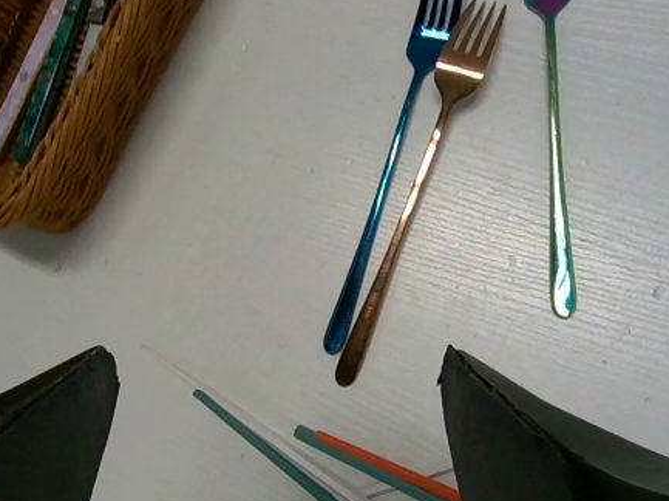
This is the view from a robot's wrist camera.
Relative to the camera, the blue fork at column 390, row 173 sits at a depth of 32.2 cm.
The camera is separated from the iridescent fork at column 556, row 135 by 30.4 cm.
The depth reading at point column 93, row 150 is 34.2 cm.
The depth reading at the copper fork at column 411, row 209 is 31.5 cm.
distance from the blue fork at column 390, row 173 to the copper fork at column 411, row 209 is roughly 2.3 cm
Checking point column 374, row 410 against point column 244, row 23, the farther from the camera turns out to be point column 244, row 23.
